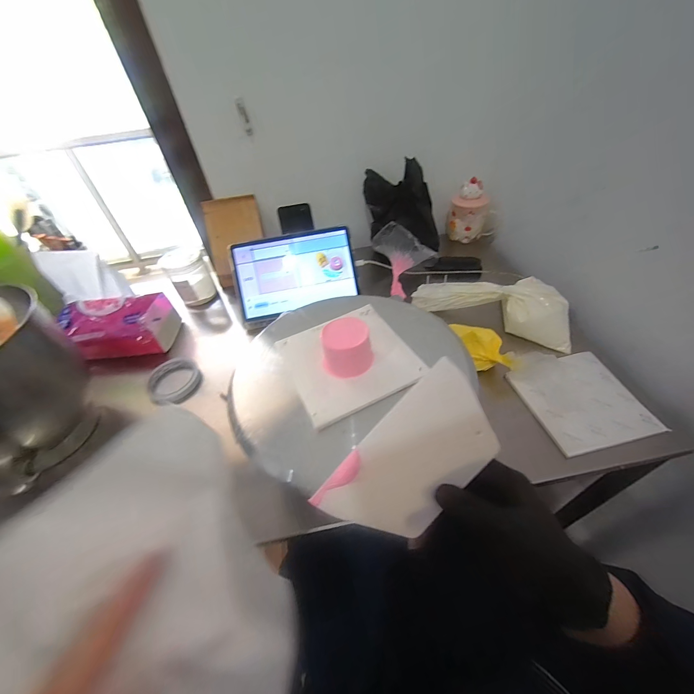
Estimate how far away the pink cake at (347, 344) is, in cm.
35.8
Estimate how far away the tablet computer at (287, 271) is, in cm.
65.6
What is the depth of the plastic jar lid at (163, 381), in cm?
57.2
